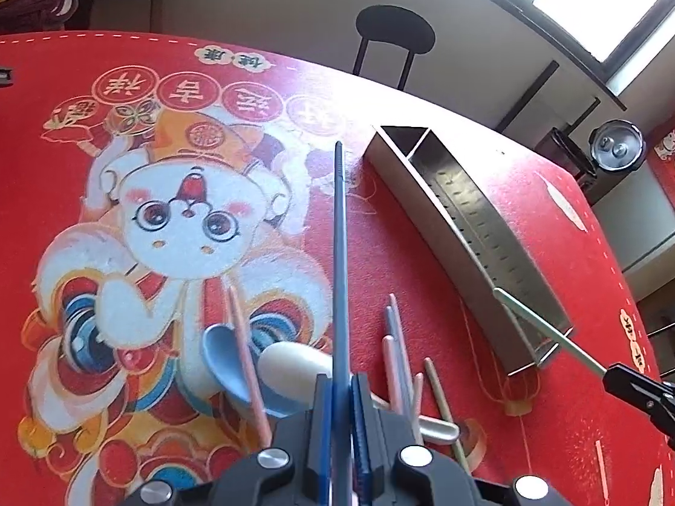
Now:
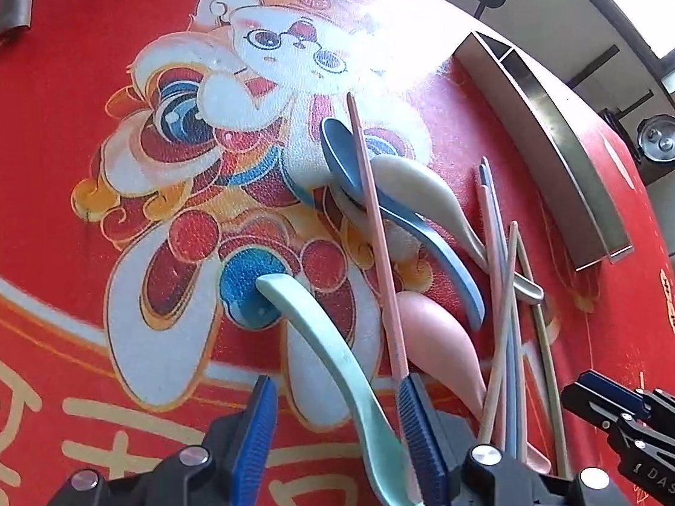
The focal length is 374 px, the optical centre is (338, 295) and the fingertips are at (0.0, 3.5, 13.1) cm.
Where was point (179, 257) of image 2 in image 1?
[111, 483]
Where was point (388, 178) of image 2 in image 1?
[274, 376]
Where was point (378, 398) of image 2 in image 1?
out of view
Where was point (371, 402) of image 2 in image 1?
out of view
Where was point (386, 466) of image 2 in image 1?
out of view
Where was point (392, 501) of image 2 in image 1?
out of view
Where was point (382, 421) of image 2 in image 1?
out of view
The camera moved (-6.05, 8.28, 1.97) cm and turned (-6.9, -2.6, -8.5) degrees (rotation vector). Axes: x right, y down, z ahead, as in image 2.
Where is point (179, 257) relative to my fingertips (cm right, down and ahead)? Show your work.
Same point in image 1: (111, 483)
Lens distortion: too large to triangulate
Depth by eye ≈ 15.8 cm
Right of the camera ≈ -7.2 cm
Down from the camera ≈ -1.7 cm
Offset = (right, down, depth) - fingertips = (-7.2, -1.7, 15.8) - (0.0, 3.5, 13.1) = (-7.2, -5.2, 2.7) cm
If I closed now, would that point be between the fingertips? no
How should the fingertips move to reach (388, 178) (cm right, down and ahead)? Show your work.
Same point in image 1: (274, 376)
Lens distortion: small
Without the rotation = (274, 376) rotated by (6.9, 2.6, 8.5) degrees = (285, 321)
Shift in y = 321 - 178 = 143 px
Pixels from centre = 321 - 295 = 26 px
Depth = (focal length × move down - pixels from centre × move ahead) / shift = (374 × 8.28 - 26 × 1.97) / 143 = (3096.72 - 51.22) / 143 = 3045.5 / 143 = 21.3 cm
Right of the camera ≈ 3.0 cm
Down from the camera ≈ -7.0 cm
Offset = (right, down, depth) - fingertips = (3.0, -7.0, 21.3) - (0.0, 3.5, 13.1) = (3.0, -10.5, 8.2) cm
If I closed now, would that point be between the fingertips? no
